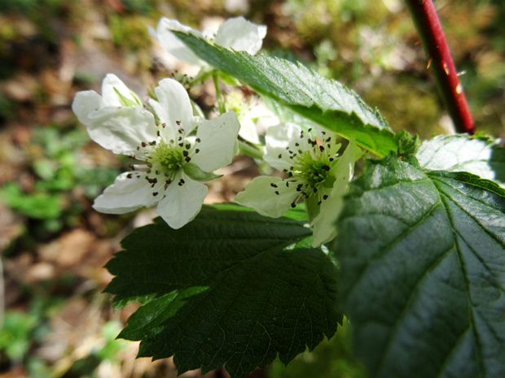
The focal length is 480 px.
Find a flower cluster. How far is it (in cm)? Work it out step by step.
Location: (209, 144)
Edge pixels: (72, 105), (346, 185)
Span in the image = √((346 − 72)² + (185 − 105)²) = 285 px
True span ≈ 5.2 cm
Depth = focal length × true span ÷ span in the image = 480 × 5.2 ÷ 285 = 8.8 cm
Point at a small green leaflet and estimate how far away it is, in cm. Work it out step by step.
Location: (302, 93)
Edge pixels: (173, 31), (397, 143)
Span in the image = √((397 − 173)² + (143 − 31)²) = 250 px
True span ≈ 3.8 cm
Depth = focal length × true span ÷ span in the image = 480 × 3.8 ÷ 250 = 7.3 cm
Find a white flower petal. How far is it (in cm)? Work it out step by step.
Location: (335, 197)
Edge pixels: (316, 246), (354, 143)
Span in the image = √((354 − 316)² + (246 − 143)²) = 110 px
True span ≈ 1.7 cm
Depth = focal length × true span ÷ span in the image = 480 × 1.7 ÷ 110 = 7.4 cm
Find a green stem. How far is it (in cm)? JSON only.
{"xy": [218, 93], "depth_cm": 9.4}
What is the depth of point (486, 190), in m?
0.07
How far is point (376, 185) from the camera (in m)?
0.06
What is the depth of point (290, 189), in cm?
8.7
